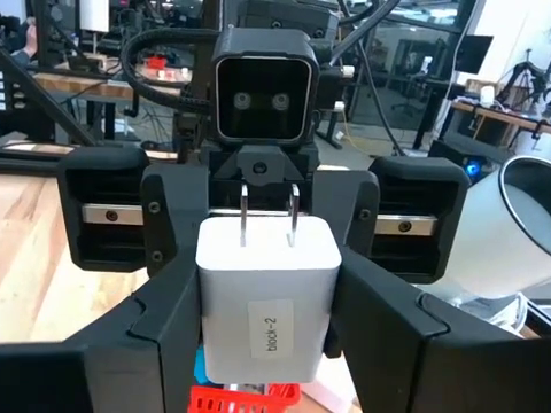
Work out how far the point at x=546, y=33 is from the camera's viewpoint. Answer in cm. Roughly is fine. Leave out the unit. 359
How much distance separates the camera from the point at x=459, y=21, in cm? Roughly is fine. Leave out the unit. 418
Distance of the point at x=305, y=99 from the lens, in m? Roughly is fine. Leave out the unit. 0.18
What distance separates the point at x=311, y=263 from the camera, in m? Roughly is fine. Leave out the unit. 0.09
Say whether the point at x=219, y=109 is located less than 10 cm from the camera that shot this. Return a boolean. false
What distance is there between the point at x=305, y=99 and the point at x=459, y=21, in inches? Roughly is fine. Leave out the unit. 191
